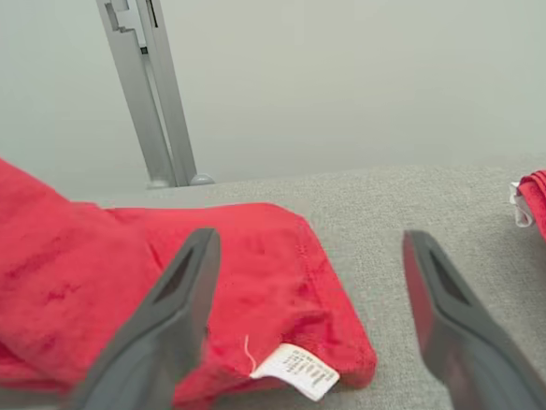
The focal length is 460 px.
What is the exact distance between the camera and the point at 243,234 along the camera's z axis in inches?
11.26

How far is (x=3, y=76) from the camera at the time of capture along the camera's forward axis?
0.661 metres

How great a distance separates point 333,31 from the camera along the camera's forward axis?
63.0cm

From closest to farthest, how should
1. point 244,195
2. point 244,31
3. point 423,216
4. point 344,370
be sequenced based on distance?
point 344,370
point 423,216
point 244,195
point 244,31

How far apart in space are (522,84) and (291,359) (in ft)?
2.084

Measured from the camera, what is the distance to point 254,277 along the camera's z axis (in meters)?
0.256

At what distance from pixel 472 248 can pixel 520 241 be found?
0.034 meters

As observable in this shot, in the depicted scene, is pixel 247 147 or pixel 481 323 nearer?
pixel 481 323

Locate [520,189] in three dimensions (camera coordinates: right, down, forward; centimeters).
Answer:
(14.2, -0.9, 25.8)

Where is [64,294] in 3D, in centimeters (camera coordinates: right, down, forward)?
(-10.2, 4.4, 23.0)

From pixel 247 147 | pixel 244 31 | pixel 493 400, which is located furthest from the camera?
pixel 247 147

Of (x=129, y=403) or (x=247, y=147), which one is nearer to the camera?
(x=129, y=403)

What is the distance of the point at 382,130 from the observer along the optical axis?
0.702 m

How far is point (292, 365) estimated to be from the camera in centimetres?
19.9

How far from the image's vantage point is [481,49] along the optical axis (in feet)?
2.096

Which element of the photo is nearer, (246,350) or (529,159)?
(246,350)

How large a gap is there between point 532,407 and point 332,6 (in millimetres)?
627

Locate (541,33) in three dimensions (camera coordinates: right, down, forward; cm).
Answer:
(37.9, -24.2, 62.6)

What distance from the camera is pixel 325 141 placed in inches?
28.08

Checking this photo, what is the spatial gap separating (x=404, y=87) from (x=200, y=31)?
0.987ft

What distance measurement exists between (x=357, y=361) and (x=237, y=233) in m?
0.112

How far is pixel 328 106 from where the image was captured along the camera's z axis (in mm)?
685

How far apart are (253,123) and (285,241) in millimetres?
445
